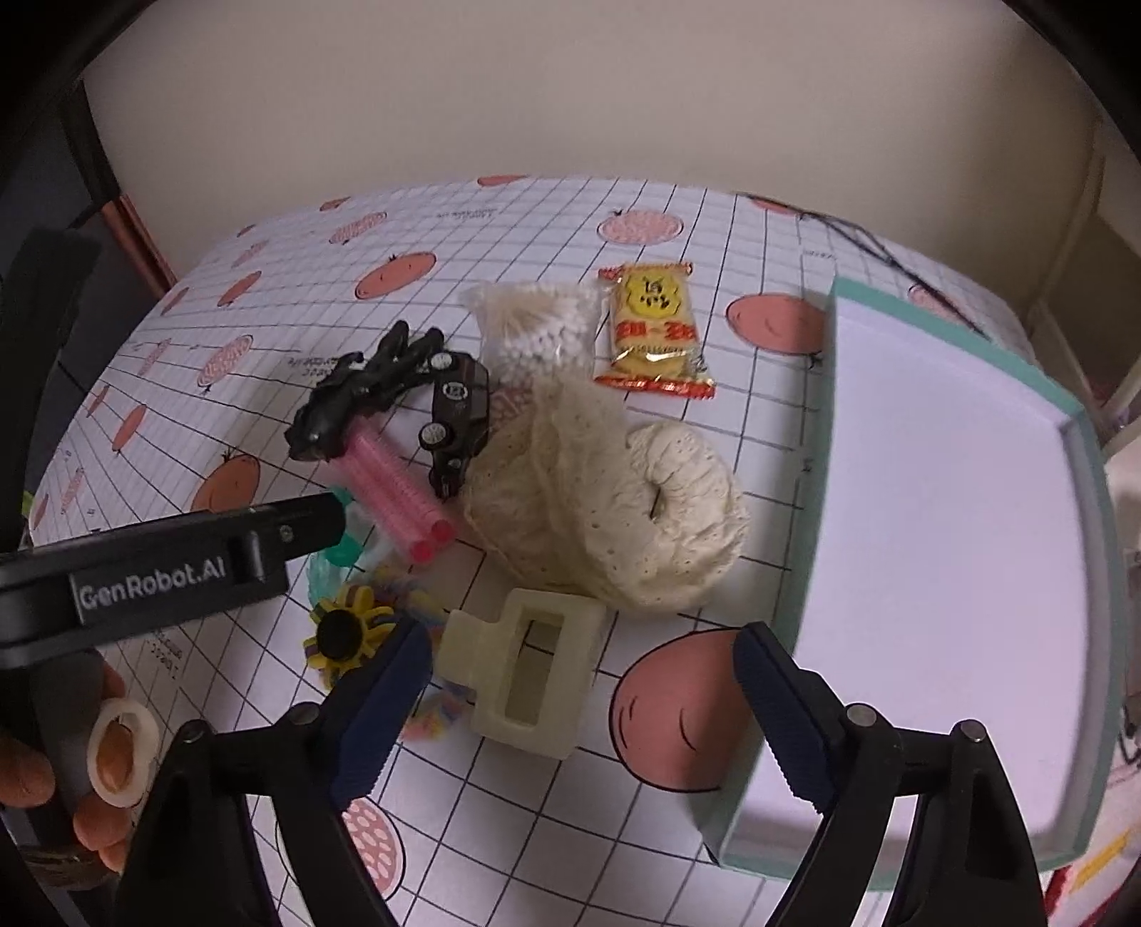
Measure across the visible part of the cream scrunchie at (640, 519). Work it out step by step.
True span: about 10.5 cm
Opposite edges: (486, 447), (731, 566)
Span in pixels = sqrt((731 - 486)^2 + (566 - 447)^2) = 272 px
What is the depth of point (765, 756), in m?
0.126
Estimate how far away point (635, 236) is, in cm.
28.9
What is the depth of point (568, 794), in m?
0.129
